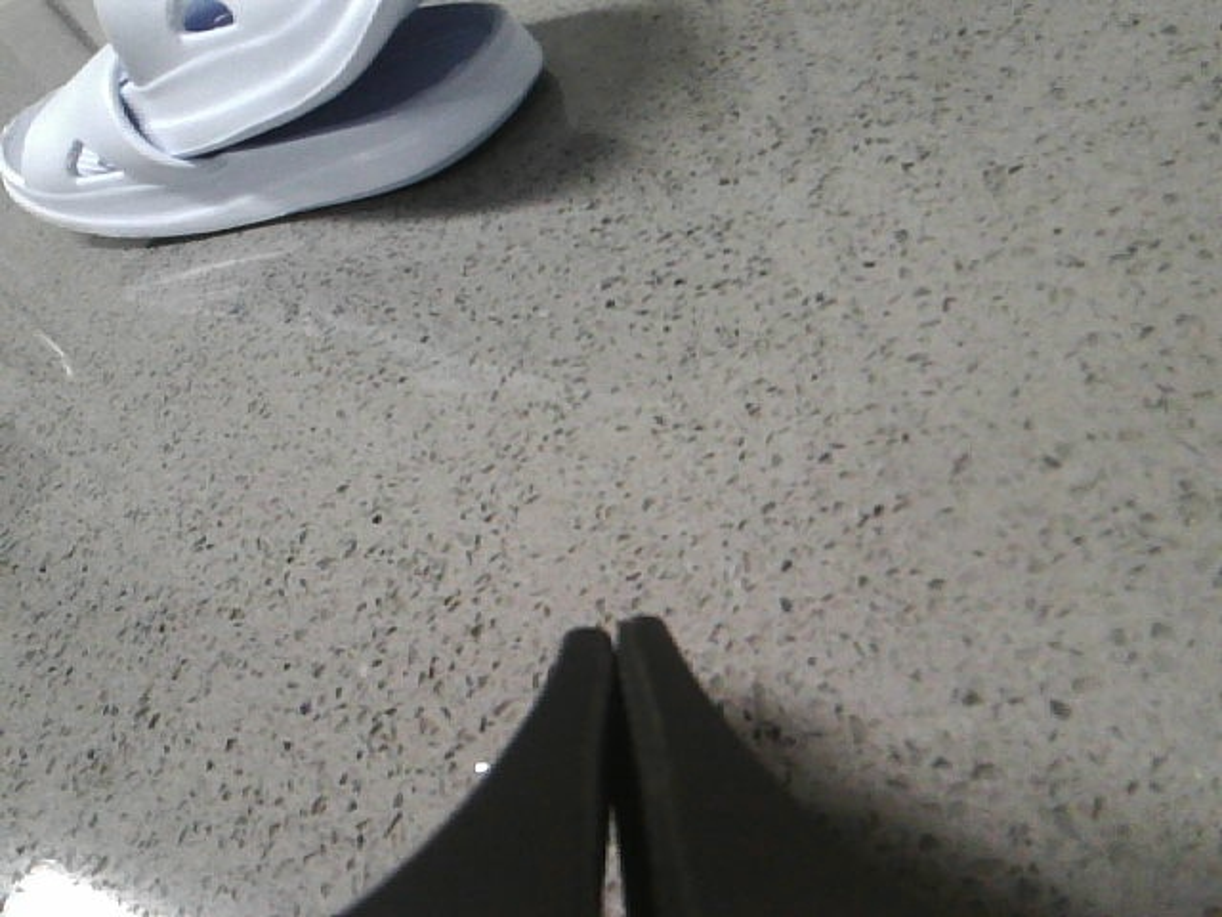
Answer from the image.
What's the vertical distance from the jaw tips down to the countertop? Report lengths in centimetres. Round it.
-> 3 cm
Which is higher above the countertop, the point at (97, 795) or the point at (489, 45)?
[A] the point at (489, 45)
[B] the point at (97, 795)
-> [A]
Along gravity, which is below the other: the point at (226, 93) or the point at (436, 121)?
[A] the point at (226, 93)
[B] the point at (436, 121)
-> [B]
